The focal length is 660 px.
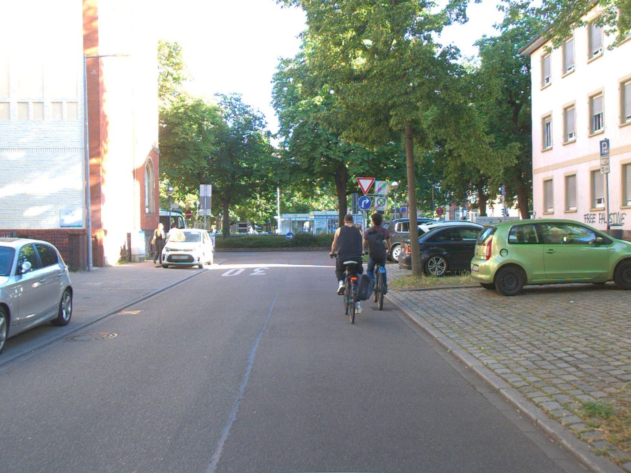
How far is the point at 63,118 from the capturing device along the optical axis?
24956mm

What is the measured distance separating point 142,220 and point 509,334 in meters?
24.1

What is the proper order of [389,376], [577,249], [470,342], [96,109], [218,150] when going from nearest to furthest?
[389,376] < [470,342] < [577,249] < [96,109] < [218,150]

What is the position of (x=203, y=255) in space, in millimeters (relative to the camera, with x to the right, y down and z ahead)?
(-4366, 695, 25556)

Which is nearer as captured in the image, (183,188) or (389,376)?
(389,376)

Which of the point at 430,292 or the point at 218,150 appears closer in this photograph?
the point at 430,292

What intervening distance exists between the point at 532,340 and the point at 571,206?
79.3ft

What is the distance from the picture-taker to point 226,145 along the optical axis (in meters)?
47.7

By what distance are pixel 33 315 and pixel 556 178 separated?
90.5 feet

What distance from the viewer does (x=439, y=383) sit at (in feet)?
21.6

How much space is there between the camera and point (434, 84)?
14239 millimetres

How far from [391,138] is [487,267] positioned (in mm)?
4474

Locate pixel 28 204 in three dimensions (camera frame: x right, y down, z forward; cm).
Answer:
(-1092, -116, 2498)

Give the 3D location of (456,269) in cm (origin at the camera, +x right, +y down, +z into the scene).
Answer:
(402, 89, 1871)

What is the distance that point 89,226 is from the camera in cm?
2265

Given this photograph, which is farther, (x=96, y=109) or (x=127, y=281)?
(x=96, y=109)

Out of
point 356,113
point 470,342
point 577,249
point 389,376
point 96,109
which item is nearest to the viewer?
point 389,376

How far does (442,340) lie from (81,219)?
19.3 meters

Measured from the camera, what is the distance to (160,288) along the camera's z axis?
17.6m

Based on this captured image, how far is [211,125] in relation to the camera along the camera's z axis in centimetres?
3806

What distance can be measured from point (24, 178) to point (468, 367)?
21953 millimetres

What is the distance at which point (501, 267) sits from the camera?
13.4 metres

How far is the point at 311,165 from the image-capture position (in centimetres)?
4644
